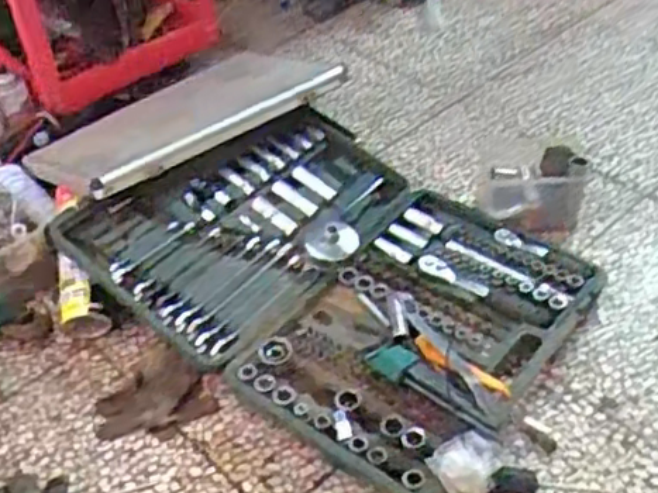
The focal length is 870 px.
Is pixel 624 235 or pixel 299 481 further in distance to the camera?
pixel 624 235

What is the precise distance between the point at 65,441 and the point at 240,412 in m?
0.222

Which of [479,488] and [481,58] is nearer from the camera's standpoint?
[479,488]

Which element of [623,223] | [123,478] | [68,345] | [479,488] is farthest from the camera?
[623,223]

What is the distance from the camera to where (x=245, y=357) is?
1112mm

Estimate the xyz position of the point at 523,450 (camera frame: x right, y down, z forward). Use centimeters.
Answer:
(23.2, 24.3, 102.8)

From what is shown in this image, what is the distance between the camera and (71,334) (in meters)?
1.184

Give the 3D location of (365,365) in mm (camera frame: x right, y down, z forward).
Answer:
(46, 148, 1078)

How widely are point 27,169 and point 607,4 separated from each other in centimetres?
115.4

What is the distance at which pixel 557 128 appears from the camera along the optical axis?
4.829ft

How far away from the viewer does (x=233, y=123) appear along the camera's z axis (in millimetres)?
1286

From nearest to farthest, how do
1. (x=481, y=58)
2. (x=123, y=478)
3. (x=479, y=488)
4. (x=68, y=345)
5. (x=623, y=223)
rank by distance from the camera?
(x=479, y=488)
(x=123, y=478)
(x=68, y=345)
(x=623, y=223)
(x=481, y=58)

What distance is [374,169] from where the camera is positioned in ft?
4.485

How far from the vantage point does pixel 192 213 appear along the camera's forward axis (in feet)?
4.064

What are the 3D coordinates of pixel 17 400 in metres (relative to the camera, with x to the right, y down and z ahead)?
(-0.406, 0.201, 1.135)

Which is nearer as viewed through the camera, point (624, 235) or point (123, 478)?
point (123, 478)

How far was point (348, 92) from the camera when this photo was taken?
1559mm

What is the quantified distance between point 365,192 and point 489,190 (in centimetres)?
18.9

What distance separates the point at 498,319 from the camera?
1141mm

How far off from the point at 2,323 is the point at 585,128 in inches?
38.58

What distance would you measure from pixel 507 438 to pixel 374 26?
3.217 feet

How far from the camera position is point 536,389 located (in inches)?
42.77

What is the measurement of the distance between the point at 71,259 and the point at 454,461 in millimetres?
597
